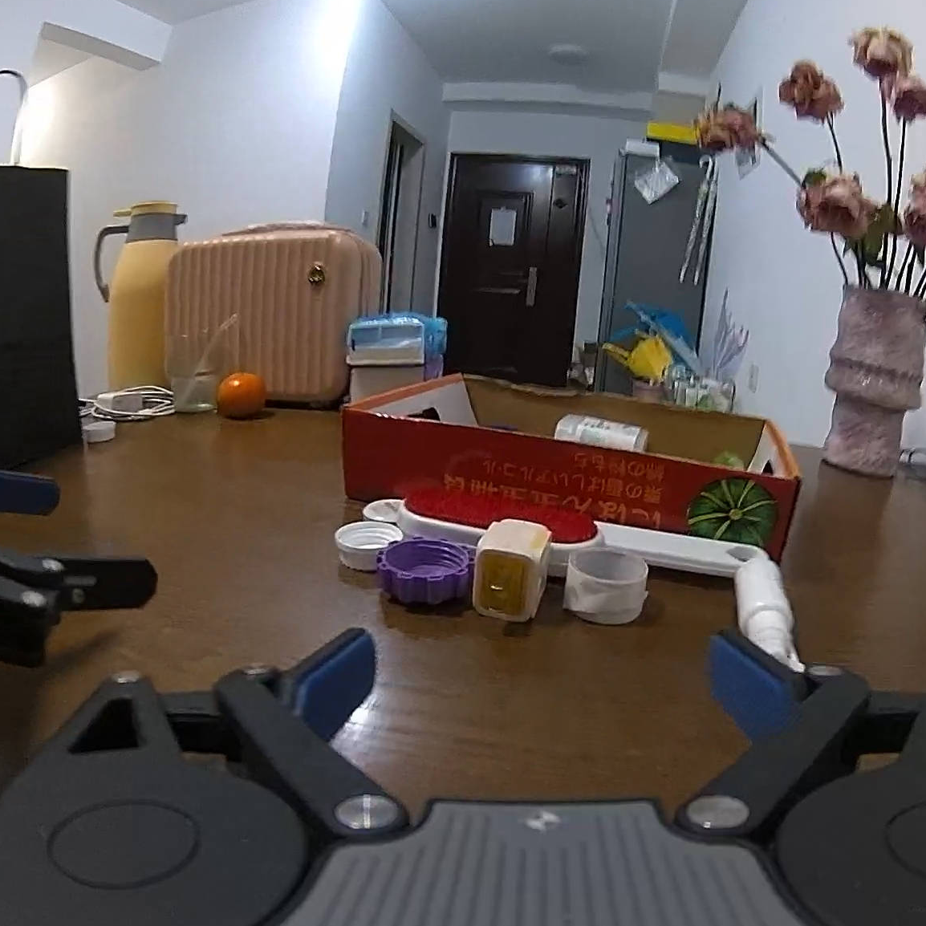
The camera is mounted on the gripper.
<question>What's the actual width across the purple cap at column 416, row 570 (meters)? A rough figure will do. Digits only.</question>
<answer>0.05</answer>
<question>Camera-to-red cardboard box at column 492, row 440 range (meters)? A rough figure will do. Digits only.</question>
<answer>0.40</answer>
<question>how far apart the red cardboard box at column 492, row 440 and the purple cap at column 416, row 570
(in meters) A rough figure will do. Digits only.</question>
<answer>0.12</answer>
